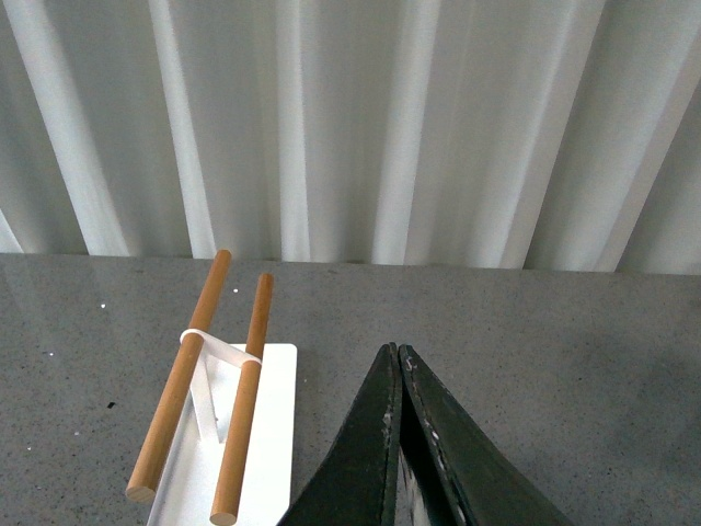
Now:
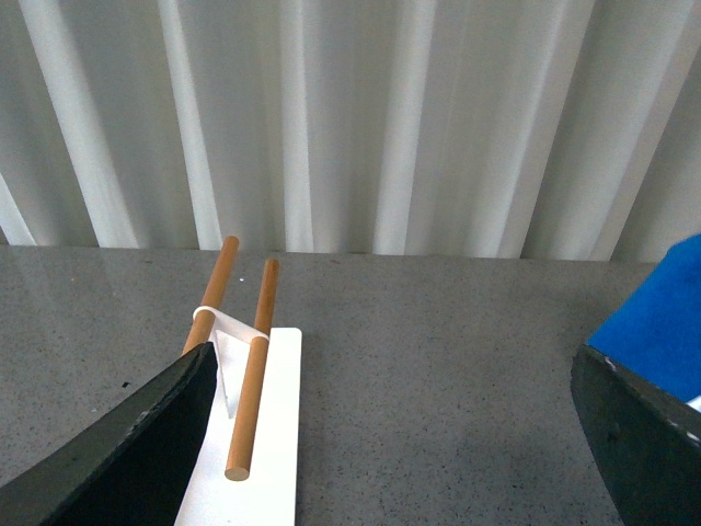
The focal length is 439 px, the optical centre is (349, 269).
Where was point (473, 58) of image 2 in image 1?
[477, 63]
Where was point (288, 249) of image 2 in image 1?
[284, 257]
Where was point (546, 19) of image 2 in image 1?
[553, 23]
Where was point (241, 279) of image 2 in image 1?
[235, 290]
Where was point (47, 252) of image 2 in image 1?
[34, 260]
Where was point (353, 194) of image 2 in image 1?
[351, 202]
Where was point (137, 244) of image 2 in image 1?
[128, 252]
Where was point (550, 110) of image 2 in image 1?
[556, 117]
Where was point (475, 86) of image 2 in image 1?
[479, 92]
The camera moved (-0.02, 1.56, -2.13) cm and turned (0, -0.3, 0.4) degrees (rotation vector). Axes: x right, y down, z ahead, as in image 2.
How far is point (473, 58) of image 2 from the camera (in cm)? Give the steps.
Match in image 1: (477, 63)
Lens distortion: small
Without the rotation = (477, 63) rotated by (0, 0.3, -0.4) degrees = (478, 62)
Disparity in x = 478 − 473 = 5 px, too small to triangulate
Estimated depth ≈ 56.0 cm
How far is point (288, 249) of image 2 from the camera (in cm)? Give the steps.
Match in image 1: (284, 257)
Lens distortion: small
Without the rotation = (284, 257) rotated by (0, 0.3, -0.4) degrees = (286, 257)
Disparity in y = 257 − 249 = 8 px, too small to triangulate
Estimated depth ≈ 70.8 cm
